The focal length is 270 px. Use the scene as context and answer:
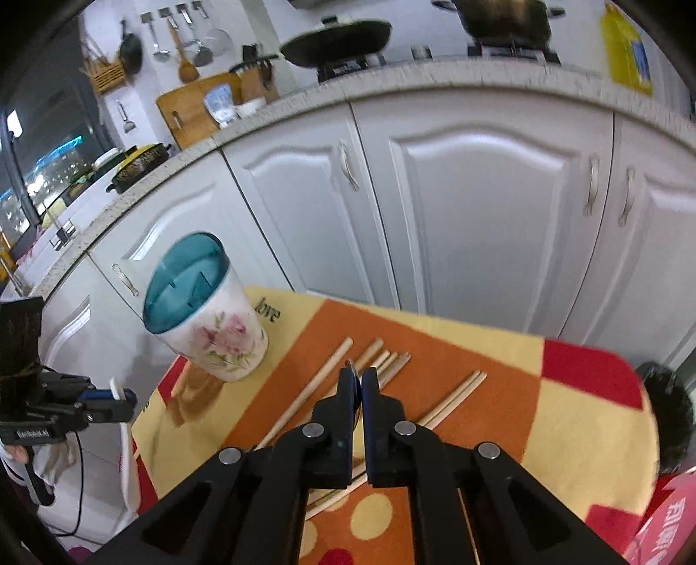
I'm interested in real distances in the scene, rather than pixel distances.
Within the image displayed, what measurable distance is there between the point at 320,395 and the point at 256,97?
1.080 metres

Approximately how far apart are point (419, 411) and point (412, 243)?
0.430m

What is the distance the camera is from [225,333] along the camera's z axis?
245mm

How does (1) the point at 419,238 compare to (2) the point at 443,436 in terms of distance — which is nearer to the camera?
(2) the point at 443,436

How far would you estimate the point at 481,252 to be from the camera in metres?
0.483

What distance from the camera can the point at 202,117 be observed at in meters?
0.708

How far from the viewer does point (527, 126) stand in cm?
26.0

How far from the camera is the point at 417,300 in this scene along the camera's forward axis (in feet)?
2.322

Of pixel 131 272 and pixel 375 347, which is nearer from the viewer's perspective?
pixel 375 347

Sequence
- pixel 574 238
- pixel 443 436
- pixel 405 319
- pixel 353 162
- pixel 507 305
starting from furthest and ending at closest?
pixel 507 305
pixel 353 162
pixel 574 238
pixel 405 319
pixel 443 436

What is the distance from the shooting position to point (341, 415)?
0.086 m

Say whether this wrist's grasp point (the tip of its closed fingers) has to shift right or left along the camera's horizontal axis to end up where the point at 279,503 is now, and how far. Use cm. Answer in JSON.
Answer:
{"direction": "left", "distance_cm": 1.8}

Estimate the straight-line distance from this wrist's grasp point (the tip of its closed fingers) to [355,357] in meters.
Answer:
0.144

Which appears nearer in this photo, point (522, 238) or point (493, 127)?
point (493, 127)

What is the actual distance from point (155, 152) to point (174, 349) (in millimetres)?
908

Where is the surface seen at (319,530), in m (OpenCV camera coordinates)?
(-0.025, 0.181, 0.161)

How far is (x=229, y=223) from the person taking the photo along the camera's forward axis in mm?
730

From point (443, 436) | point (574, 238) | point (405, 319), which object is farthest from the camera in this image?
point (574, 238)

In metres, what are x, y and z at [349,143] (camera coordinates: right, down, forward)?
(-0.003, -0.317, 0.446)

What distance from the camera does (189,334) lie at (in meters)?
0.217

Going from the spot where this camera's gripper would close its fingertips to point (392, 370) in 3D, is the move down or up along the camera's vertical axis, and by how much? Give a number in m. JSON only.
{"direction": "down", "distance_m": 0.023}

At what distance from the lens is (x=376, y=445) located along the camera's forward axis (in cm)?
7.3

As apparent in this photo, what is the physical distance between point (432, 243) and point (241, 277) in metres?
0.604

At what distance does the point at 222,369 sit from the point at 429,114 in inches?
18.37

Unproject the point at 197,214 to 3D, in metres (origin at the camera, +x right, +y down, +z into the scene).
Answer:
(-0.431, -0.263, 0.631)

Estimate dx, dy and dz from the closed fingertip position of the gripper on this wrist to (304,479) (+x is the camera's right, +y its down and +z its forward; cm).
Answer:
(-1.5, 1.3, -6.3)

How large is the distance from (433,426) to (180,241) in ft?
1.088
